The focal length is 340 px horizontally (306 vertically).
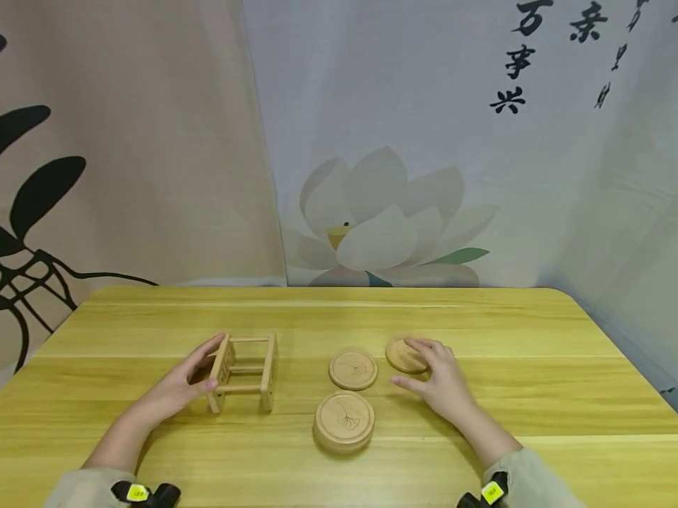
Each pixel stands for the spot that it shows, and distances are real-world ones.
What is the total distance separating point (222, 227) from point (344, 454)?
0.438 metres

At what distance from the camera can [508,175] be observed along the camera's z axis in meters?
0.572

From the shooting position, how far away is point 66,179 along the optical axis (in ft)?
1.789

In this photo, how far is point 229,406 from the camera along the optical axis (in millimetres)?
482

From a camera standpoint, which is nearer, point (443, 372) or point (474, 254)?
point (443, 372)

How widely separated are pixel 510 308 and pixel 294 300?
430 mm

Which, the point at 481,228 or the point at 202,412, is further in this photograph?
the point at 481,228

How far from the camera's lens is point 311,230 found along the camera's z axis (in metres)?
0.636

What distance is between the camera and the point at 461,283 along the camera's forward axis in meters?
0.733

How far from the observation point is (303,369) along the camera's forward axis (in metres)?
0.537

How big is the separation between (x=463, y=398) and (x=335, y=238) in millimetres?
366

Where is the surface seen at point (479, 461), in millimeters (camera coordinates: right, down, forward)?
(173, 283, 415)

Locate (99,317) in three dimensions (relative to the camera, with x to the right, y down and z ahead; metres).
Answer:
(-0.438, 0.127, 0.619)

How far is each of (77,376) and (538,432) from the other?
67.0cm

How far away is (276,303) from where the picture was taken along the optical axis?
670 mm

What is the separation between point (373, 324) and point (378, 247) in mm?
163

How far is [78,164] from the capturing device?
1.753ft

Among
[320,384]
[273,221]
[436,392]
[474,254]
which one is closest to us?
[436,392]

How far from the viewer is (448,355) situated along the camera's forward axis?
49.5 centimetres

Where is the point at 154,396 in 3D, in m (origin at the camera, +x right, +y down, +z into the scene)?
(-0.227, 0.194, 0.416)

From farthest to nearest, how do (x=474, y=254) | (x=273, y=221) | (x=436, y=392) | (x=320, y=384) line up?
1. (x=474, y=254)
2. (x=273, y=221)
3. (x=320, y=384)
4. (x=436, y=392)

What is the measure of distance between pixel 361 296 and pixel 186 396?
374 mm

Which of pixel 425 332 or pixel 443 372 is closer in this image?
pixel 443 372
